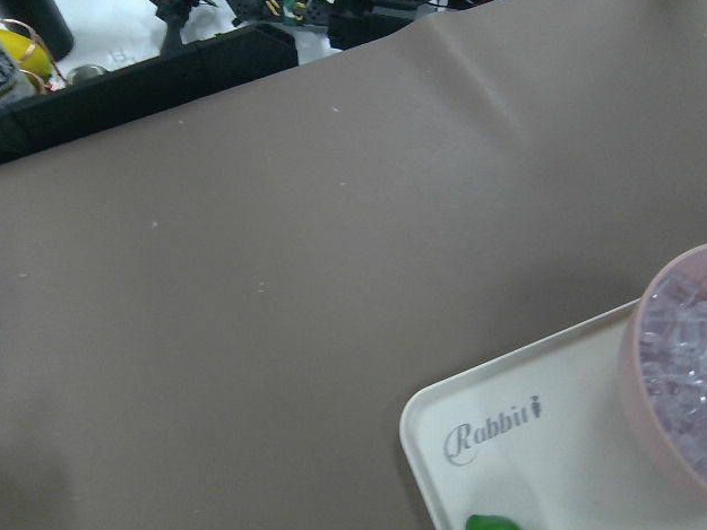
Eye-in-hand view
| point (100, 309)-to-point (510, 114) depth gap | 105 mm |
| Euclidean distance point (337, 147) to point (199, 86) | 164 mm |
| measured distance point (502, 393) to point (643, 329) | 114 mm |
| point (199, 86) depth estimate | 557 mm |
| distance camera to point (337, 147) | 533 mm |
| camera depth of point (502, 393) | 422 mm |
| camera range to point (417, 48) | 598 mm |
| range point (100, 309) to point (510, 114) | 442 mm |
